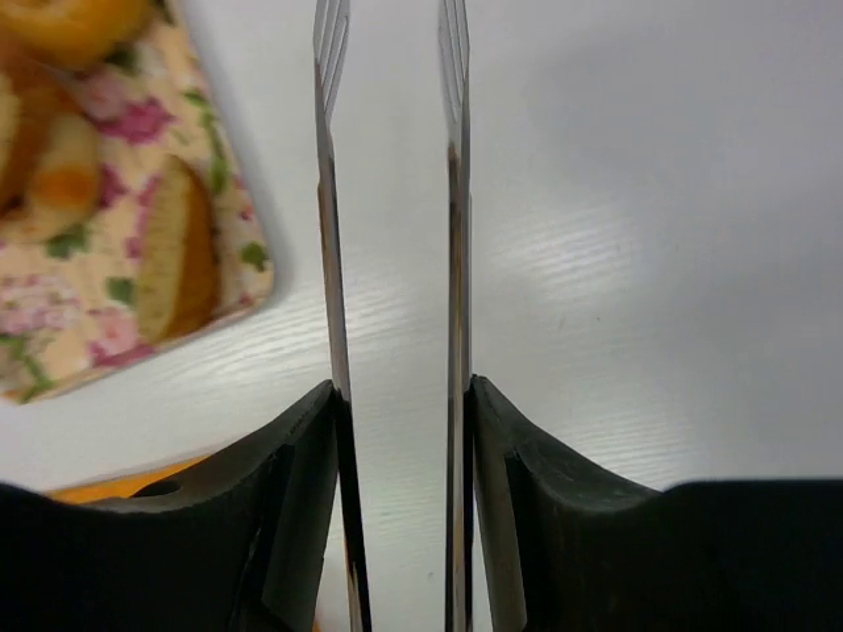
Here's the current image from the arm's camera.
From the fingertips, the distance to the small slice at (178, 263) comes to 18.6 cm.
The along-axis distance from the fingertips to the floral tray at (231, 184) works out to 18.1 cm.
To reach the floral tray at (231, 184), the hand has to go left.
